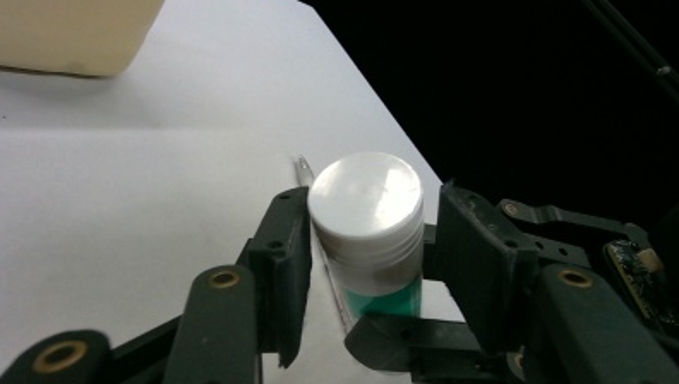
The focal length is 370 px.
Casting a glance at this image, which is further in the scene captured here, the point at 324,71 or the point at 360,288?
the point at 324,71

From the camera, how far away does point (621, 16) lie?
78.2 cm

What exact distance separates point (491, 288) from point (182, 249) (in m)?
0.153

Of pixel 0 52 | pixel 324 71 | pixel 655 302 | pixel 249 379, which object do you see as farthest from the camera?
pixel 324 71

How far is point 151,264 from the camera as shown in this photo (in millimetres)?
169

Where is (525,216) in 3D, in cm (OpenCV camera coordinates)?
(7.4, 1.0, 14.7)

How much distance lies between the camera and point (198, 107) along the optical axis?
0.835 feet

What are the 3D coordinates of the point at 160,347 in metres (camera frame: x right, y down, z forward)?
(-0.029, 0.026, 0.061)

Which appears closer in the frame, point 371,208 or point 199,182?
point 371,208

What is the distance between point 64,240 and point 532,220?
0.617 ft

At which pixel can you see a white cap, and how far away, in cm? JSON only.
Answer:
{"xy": [367, 204], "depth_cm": 9.1}

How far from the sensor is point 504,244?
0.073m

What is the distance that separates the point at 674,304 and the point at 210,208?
20.9 cm

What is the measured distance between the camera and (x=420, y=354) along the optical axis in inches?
3.92

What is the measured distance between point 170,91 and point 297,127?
11.2cm

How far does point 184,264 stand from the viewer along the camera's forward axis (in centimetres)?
17.9

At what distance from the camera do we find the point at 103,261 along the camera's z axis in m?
0.156

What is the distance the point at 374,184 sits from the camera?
0.086m
